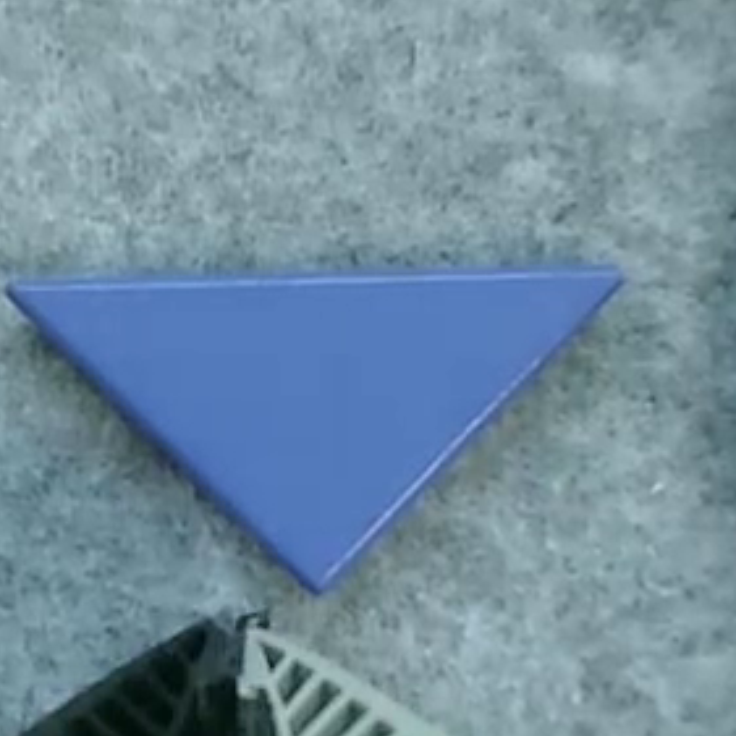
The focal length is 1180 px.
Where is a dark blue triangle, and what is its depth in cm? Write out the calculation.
Position in the image: (318, 388)
Edges: (312, 277), (319, 591)
Size in pixels = sqrt((319 - 312)**2 + (591 - 277)**2) = 314 px
Physical size ~ 3.1 cm
Distance from the camera = focal length * physical size / size in pixels = 1180 * 3.1 / 314 = 11.6 cm
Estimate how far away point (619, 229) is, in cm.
12.6
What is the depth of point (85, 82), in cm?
12.9
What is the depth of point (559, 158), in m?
0.126
